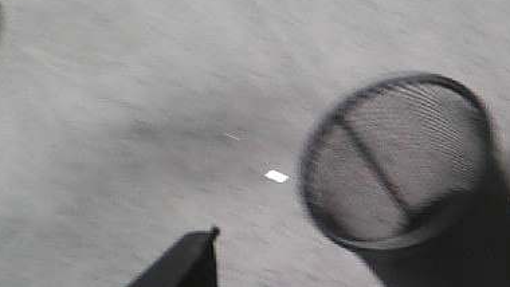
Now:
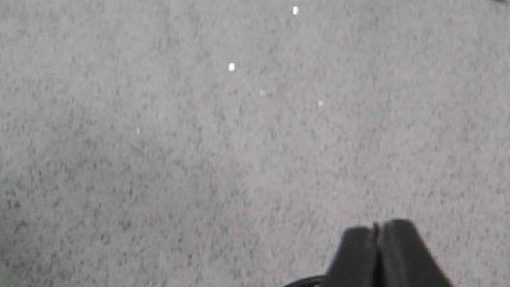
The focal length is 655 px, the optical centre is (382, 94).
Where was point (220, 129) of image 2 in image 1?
[288, 33]
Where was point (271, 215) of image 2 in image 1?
[353, 86]
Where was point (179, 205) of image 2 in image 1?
[267, 107]
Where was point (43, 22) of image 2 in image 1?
[116, 6]
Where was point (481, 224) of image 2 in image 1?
out of view
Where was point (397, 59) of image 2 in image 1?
out of view
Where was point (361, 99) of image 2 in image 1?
out of view
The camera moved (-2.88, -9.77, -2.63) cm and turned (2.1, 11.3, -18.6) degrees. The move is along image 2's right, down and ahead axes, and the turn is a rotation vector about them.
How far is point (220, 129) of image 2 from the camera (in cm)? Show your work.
Match in image 1: (288, 33)
Lens distortion: small
Corrected for the turn = (288, 33) rotated by (-2.1, -11.3, 18.6) degrees = (176, 5)
Shift in y = 5 − 129 = -124 px
Pixels from centre = 5 − 94 = -89 px
Depth = (focal length × move down − pixels from centre × move ahead) / shift = (655 × (-9.77) − (-89) × (-2.63)) / (-124) = (-6399.35 − 234.07) / (-124) = -6633.42 / (-124) = 53.5 cm
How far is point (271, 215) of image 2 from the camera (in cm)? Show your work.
Match in image 1: (353, 86)
Lens distortion: small
Corrected for the turn = (353, 86) rotated by (-2.1, -11.3, 18.6) degrees = (223, 79)
Shift in y = 79 − 215 = -136 px
Pixels from centre = 79 − 94 = -15 px
Depth = (focal length × move down − pixels from centre × move ahead) / shift = (655 × (-9.77) − (-15) × (-2.63)) / (-136) = (-6399.35 − 39.45) / (-136) = -6438.8 / (-136) = 47.3 cm
